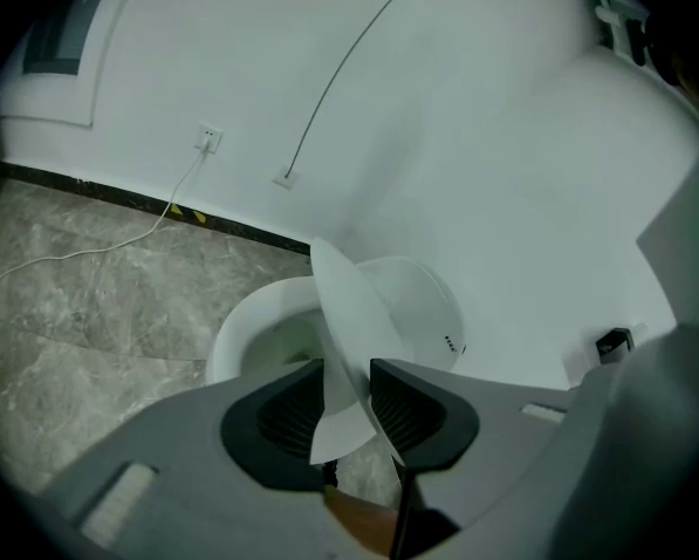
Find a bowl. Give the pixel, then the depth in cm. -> (249, 329), 26.4 centimeters
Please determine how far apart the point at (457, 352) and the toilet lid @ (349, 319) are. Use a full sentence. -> In the real scene, the point at (457, 352) and the toilet lid @ (349, 319) are separated by 46.4 centimeters, point to point.
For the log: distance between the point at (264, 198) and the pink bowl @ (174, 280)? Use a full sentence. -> This image doesn't seem to have a pink bowl in it.
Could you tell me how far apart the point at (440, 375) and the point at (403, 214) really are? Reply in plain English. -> Straight-line distance, the point at (440, 375) to the point at (403, 214): 95.0 centimeters.
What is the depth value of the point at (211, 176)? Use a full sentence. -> Measured from the camera, the point at (211, 176) is 54.5 centimeters away.
